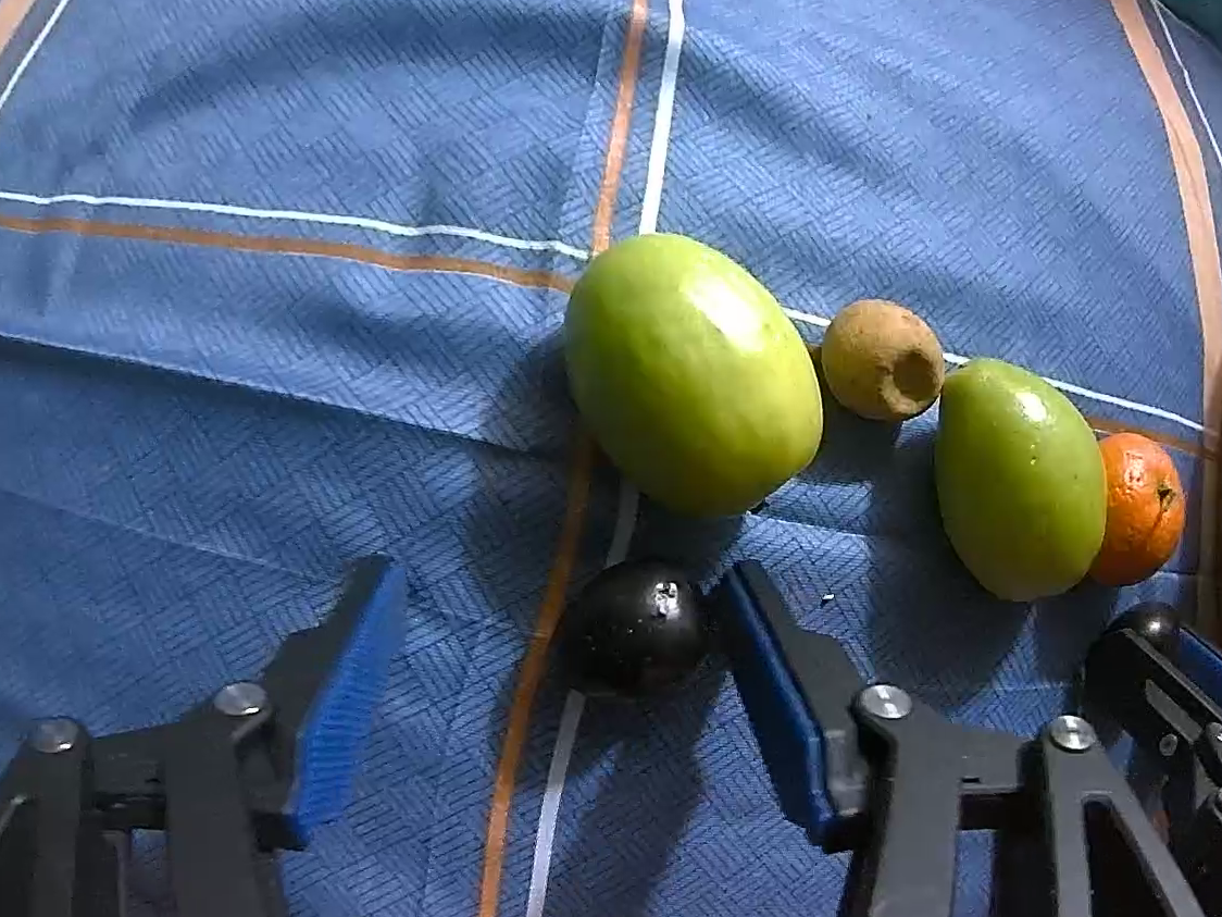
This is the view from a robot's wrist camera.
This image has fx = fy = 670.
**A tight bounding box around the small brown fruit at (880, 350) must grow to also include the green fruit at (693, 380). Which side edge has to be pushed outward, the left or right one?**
left

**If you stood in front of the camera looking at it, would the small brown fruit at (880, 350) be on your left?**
yes

